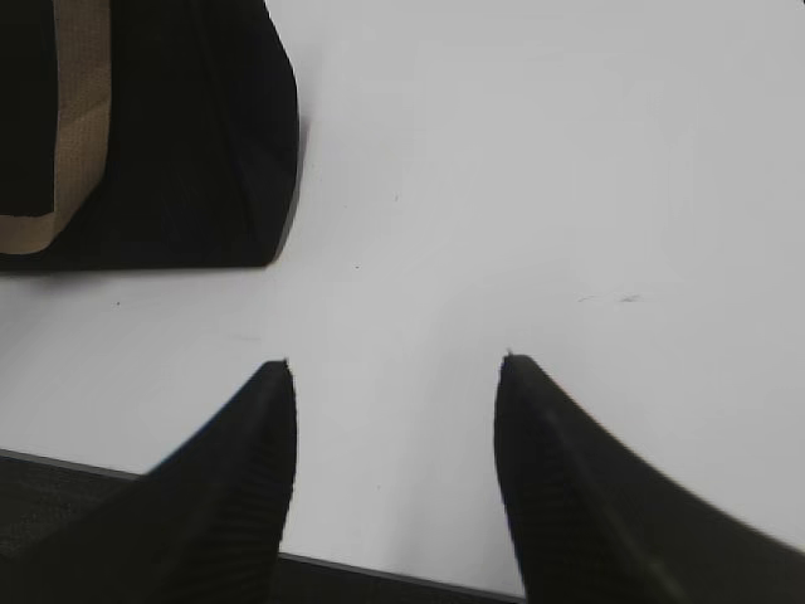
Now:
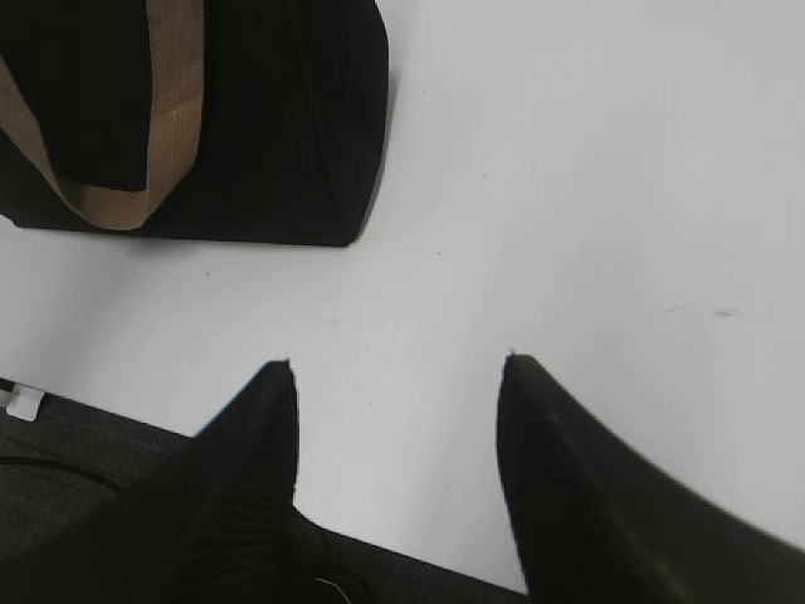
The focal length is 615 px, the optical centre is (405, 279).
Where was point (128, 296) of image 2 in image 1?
[30, 332]
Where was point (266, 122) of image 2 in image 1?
[175, 126]
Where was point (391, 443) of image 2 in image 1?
[318, 451]
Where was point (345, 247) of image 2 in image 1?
[263, 267]
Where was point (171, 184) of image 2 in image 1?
[78, 199]
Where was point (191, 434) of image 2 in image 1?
[98, 466]
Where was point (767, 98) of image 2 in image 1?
[639, 121]
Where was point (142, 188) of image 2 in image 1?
[48, 205]
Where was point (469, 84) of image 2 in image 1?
[376, 123]
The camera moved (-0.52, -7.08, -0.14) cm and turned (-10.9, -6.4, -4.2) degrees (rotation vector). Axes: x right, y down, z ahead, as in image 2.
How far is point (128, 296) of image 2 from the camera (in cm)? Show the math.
In image 1: (30, 332)
Lens distortion: small
Without the rotation = (30, 332) rotated by (10.9, 6.4, 4.2) degrees = (118, 191)
Parallax in y = 191 - 296 = -105 px
Pixels from centre = 191 - 279 = -88 px
Depth = (focal length * move down - pixels from centre * move ahead) / parallax = (615 * (-7.08) - (-88) * (-0.14)) / (-105) = (-4354.2 - 12.32) / (-105) = -4366.52 / (-105) = 41.6 cm
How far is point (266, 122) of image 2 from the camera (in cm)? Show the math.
In image 1: (175, 126)
Lens distortion: small
Without the rotation = (175, 126) rotated by (10.9, 6.4, 4.2) degrees = (254, -13)
Parallax in y = -13 - 122 = -135 px
Pixels from centre = -13 - 279 = -292 px
Depth = (focal length * move down - pixels from centre * move ahead) / parallax = (615 * (-7.08) - (-292) * (-0.14)) / (-135) = (-4354.2 - 40.88) / (-135) = -4395.08 / (-135) = 32.6 cm
